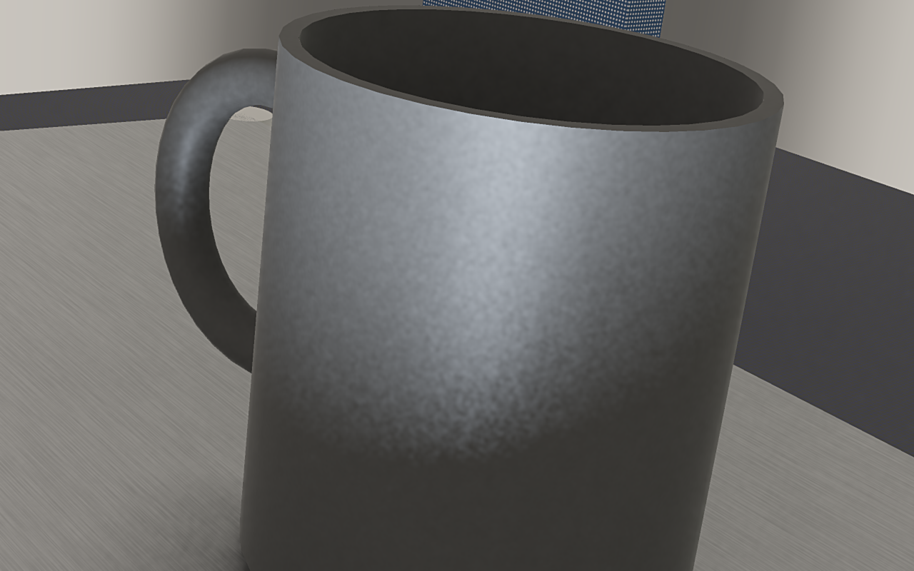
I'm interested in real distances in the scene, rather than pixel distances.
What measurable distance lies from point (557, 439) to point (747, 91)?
67mm

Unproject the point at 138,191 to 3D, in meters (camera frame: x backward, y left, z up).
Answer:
(-0.430, 0.086, 0.025)

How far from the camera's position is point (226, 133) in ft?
1.618

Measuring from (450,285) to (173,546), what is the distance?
0.251 feet

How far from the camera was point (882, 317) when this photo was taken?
431.3 centimetres

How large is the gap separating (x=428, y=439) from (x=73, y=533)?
0.071 meters

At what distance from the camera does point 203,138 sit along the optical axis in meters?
0.284

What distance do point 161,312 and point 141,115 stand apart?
200.84 inches

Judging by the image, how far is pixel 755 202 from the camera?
233 millimetres

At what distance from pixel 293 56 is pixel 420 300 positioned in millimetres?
40

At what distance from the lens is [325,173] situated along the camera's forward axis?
22.3cm

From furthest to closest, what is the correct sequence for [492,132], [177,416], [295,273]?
[177,416] > [295,273] > [492,132]

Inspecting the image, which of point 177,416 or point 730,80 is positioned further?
point 177,416

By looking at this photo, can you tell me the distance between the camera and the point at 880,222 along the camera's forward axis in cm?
517.5

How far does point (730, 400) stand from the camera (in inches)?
13.56

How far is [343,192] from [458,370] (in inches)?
1.16

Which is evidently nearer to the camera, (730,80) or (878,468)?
(730,80)

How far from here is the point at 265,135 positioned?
1.628 ft

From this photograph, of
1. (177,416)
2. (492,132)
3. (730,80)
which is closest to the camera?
(492,132)

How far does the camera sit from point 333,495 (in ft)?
0.770

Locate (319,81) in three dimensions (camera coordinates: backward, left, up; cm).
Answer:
(-22.1, 1.9, 2.8)

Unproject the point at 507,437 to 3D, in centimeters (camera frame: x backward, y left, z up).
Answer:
(-22.3, -0.7, -2.1)
